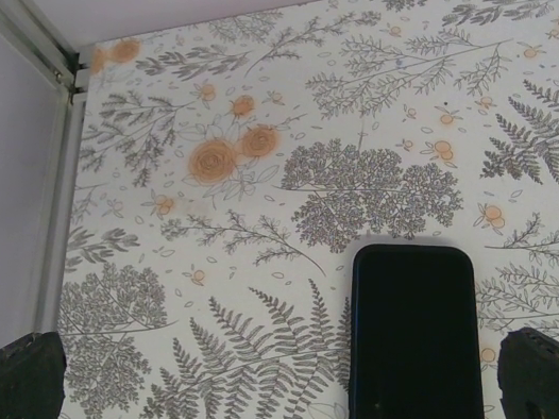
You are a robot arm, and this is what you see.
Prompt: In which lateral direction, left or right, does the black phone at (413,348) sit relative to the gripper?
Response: Right

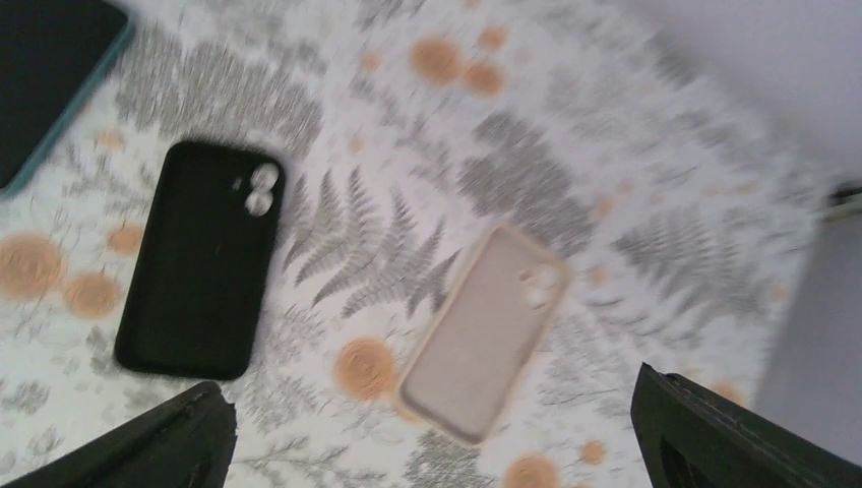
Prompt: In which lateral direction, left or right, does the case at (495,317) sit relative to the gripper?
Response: Right

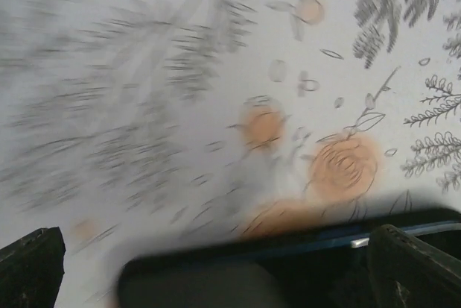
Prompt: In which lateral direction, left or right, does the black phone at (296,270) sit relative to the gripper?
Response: Right

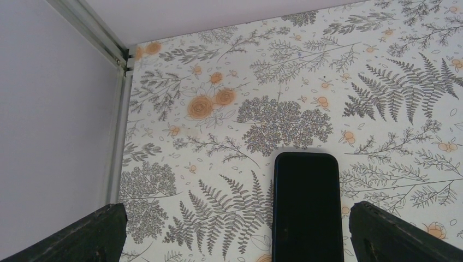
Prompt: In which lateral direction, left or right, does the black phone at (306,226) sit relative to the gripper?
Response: Right

